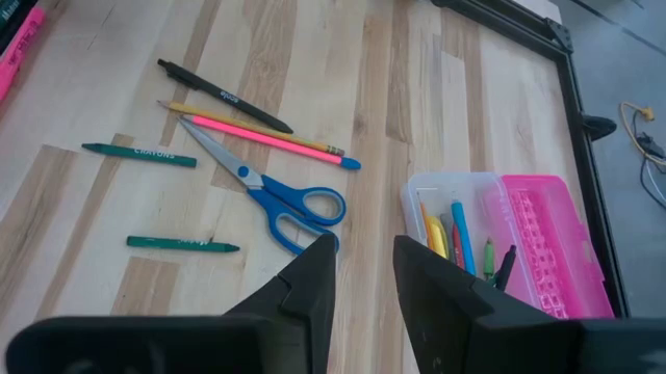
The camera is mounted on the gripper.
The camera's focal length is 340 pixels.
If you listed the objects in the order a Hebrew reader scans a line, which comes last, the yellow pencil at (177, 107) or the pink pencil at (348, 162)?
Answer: the yellow pencil
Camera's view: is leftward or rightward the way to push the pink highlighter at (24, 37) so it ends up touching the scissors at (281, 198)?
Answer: rightward
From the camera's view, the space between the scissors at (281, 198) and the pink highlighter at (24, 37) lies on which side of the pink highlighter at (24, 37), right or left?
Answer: right
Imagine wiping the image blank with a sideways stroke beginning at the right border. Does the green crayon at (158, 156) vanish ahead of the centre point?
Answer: no
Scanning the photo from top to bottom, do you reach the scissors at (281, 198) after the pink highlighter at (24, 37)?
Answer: yes
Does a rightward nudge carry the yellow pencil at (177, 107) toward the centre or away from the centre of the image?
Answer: toward the centre
